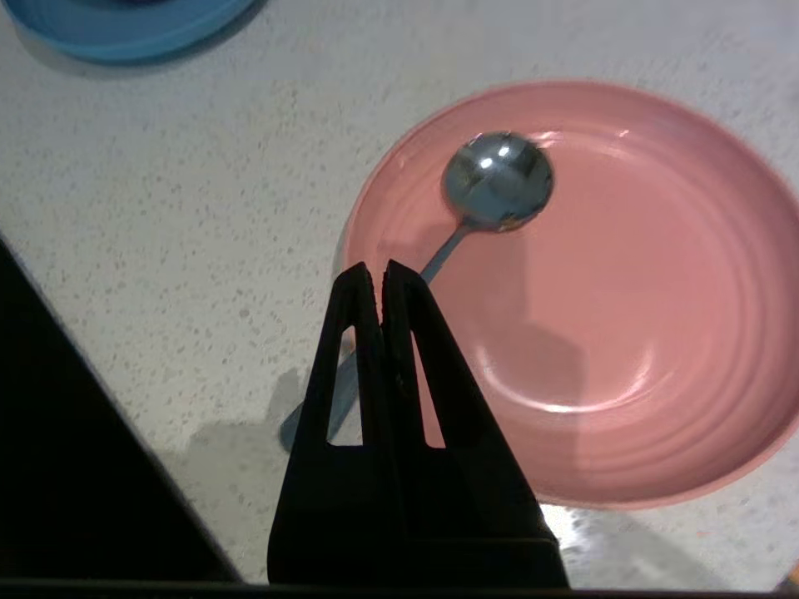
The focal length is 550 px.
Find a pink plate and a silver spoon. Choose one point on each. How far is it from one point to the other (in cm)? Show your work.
Pink plate: pixel (665, 334), depth ≈ 22.8 cm
Silver spoon: pixel (499, 178), depth ≈ 24.1 cm
Gap in the image plane ≈ 9.5 cm
Depth gap = 24.1 − 22.8 = 1.3 cm
Total distance = √(gap in the image plane² + depth gap²) = √(9.5² + 1.3²) = 9.6 cm
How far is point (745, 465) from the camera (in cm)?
19.0
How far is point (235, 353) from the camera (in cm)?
25.8
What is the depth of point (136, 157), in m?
0.309
